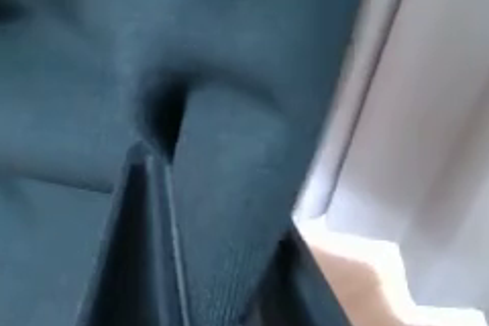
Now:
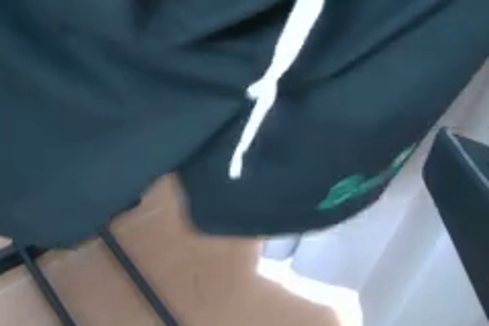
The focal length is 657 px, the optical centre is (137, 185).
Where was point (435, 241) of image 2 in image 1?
[478, 187]
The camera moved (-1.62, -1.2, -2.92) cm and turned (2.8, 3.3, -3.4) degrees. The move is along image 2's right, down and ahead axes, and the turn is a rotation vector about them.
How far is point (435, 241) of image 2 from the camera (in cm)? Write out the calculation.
Same point in image 1: (478, 187)
Lens distortion: small
Corrected for the turn = (478, 187) rotated by (-2.8, -3.3, 3.4) degrees = (430, 237)
Shift in x = 430 − 435 = -5 px, too small to triangulate
Estimated depth ≈ 101.3 cm
